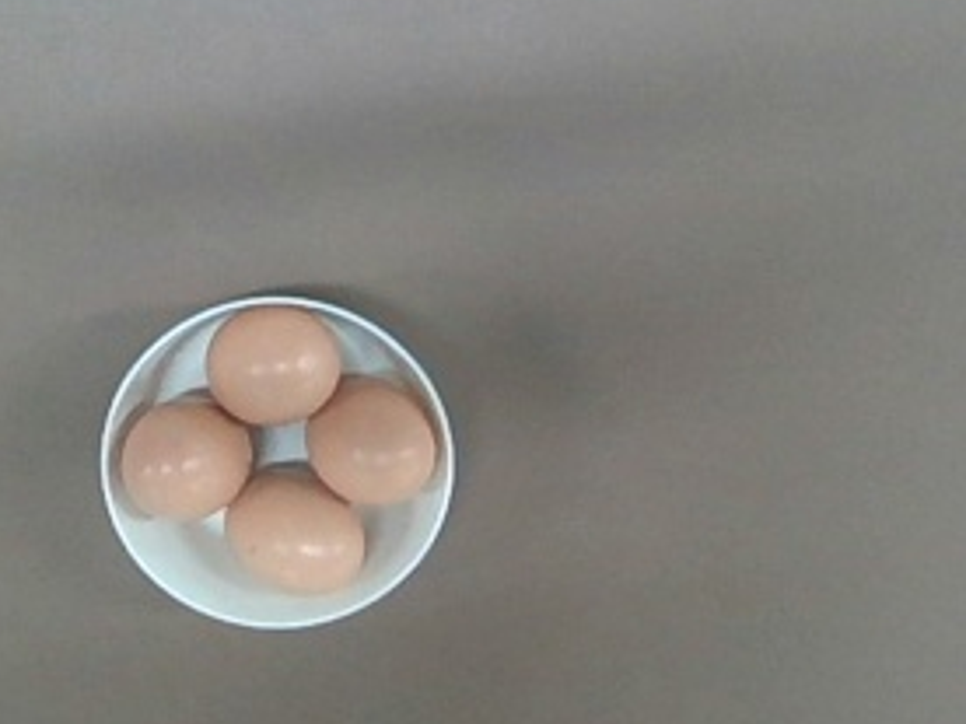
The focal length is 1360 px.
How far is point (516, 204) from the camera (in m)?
0.49
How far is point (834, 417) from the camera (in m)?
0.51
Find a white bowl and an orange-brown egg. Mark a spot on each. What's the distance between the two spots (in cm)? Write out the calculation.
White bowl: at (190, 557), depth ≈ 47.7 cm
Orange-brown egg: at (274, 358), depth ≈ 45.3 cm
Difference in the image plane ≈ 7.8 cm
Depth difference = 47.7 − 45.3 = 2.4 cm
Distance = √(difference in the image plane² + depth difference²) = √(7.8² + 2.4²) = 8.2 cm
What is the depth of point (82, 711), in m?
0.52
